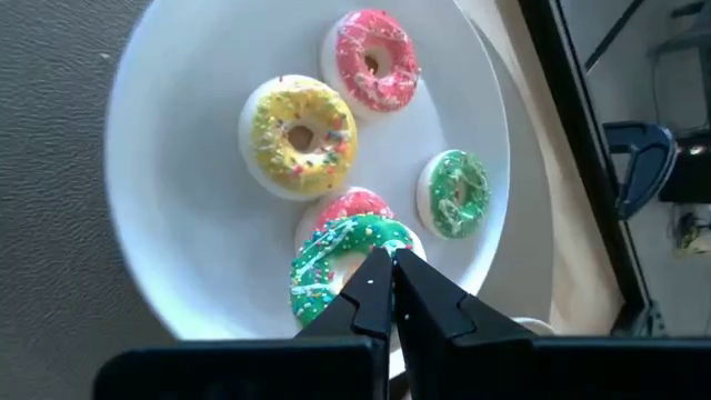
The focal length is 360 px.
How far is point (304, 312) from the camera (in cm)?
12.1
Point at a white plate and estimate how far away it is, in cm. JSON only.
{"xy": [167, 211], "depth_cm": 12.6}
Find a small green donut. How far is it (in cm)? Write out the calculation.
Pixel: (456, 191)
Edges: (450, 150), (456, 238)
Size in the image = sqrt((456 - 450)^2 + (238 - 150)^2) = 88 px
Real size ≈ 4.7 cm
Depth = focal length * real size / size in the image = 360 * 4.7 / 88 = 19.2 cm
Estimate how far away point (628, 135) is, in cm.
34.9
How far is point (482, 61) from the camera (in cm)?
19.7
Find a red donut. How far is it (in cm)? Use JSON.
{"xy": [372, 58], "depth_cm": 15.9}
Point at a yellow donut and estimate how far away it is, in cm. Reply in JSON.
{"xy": [300, 136], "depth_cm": 14.3}
